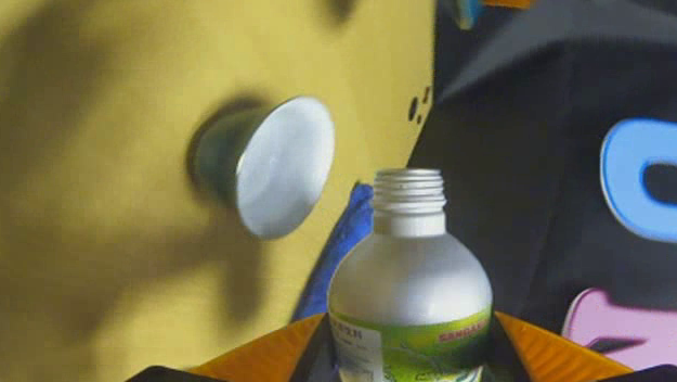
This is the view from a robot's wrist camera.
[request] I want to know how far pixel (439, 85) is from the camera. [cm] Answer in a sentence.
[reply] The range from the camera to pixel (439, 85) is 59.5cm.
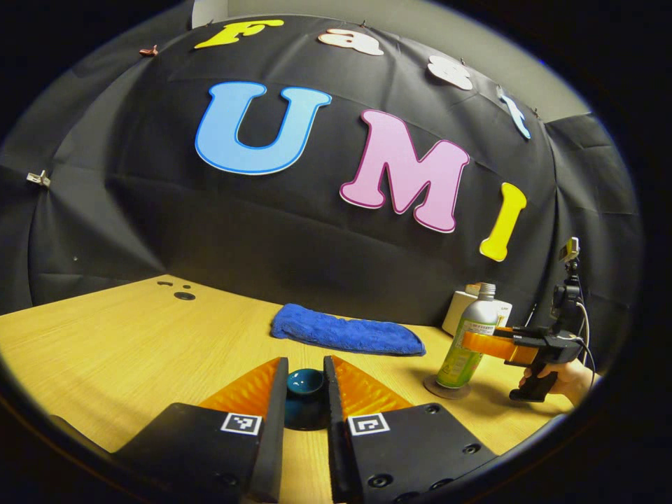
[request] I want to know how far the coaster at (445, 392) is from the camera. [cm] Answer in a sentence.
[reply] The range from the camera to the coaster at (445, 392) is 25.3cm.
